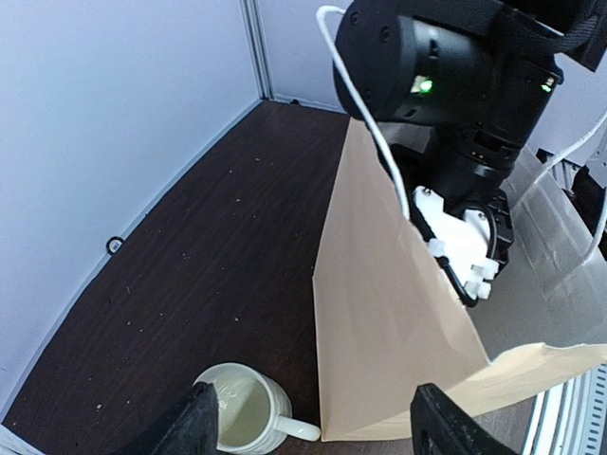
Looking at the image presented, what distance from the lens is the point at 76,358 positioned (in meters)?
0.388

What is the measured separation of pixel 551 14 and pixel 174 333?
502mm

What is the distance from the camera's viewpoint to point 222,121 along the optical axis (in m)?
0.718

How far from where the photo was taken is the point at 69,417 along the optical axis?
328mm

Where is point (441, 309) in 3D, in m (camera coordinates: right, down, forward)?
(0.051, 0.029, 0.117)

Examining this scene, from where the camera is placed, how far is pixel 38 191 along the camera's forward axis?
370 millimetres

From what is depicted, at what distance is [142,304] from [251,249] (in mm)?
196

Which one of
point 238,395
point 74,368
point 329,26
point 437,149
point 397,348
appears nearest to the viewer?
point 397,348

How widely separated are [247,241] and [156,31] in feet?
1.414

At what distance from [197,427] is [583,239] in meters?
0.261

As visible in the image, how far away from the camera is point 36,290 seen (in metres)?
0.401

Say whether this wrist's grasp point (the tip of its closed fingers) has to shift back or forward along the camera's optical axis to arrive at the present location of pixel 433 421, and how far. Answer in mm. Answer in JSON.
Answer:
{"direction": "back", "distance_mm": 20}

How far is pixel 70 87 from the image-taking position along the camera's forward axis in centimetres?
36.3

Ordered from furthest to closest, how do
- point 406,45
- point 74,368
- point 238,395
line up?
point 74,368
point 238,395
point 406,45

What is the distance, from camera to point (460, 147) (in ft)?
0.548

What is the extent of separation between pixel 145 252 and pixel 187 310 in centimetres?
15.3

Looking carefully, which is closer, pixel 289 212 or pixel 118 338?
pixel 118 338

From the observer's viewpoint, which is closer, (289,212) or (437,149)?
(437,149)

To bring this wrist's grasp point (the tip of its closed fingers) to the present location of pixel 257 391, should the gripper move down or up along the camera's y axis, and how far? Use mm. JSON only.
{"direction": "down", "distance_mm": 130}

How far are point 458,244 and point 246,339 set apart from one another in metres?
0.316

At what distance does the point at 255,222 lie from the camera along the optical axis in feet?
1.702

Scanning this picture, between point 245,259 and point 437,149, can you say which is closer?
point 437,149

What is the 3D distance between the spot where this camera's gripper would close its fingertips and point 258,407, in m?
0.289

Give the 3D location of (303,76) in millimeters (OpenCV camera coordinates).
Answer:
(-20, -403, 734)

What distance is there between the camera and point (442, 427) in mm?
67

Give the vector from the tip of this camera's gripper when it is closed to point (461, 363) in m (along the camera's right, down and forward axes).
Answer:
(0.054, -0.007, 0.009)

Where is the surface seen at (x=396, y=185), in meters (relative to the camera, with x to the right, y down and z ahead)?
(0.041, -0.025, 0.148)
